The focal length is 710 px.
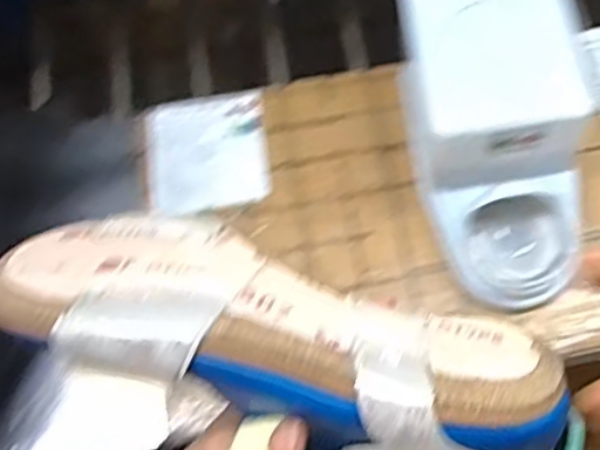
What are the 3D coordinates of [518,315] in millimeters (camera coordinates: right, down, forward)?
(137, 57, 428)

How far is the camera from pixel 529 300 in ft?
1.397

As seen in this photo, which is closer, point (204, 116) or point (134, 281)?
point (134, 281)

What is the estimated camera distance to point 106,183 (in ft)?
1.798

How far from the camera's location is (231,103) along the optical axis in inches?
21.18

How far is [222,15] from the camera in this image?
1084 millimetres

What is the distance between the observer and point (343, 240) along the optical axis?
48.6cm

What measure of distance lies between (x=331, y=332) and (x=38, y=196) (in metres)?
0.294

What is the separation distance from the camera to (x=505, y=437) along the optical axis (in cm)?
25.9

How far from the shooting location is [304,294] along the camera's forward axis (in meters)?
0.290

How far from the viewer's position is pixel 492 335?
0.285 metres

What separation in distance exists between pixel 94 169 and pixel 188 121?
0.240ft

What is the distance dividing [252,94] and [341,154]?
0.275 ft

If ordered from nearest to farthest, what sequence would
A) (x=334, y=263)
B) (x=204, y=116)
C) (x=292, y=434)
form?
1. (x=292, y=434)
2. (x=334, y=263)
3. (x=204, y=116)

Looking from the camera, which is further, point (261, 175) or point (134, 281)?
point (261, 175)

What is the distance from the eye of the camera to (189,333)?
0.867 ft

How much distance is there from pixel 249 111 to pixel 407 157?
0.398 ft

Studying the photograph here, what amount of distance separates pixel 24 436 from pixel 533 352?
0.345 meters

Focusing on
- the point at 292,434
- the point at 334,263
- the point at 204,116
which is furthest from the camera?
the point at 204,116

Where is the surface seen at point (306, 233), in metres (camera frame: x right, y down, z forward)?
(0.007, 0.006, 0.490)

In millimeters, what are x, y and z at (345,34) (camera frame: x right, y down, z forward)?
(40, -160, 598)

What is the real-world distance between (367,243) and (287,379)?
22.5 cm
